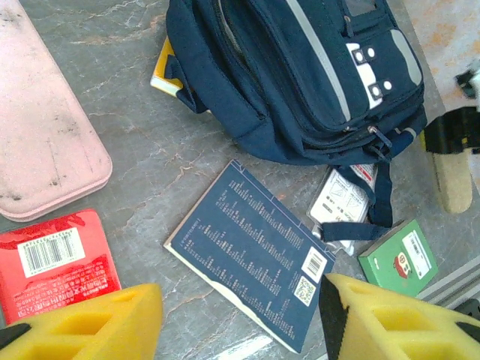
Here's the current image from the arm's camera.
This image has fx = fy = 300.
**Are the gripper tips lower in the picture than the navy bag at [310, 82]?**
Yes.

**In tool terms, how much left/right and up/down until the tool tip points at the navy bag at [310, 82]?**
I'd say 81 millimeters right and 25 millimeters up.

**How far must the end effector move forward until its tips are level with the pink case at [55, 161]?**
About 145 millimeters.

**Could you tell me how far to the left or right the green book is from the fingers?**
Probably 229 millimeters right.

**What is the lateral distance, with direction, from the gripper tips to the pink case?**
Roughly 147 millimeters left.

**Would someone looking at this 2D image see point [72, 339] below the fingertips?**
Yes.

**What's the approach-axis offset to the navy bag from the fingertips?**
I'd say 291 millimeters.

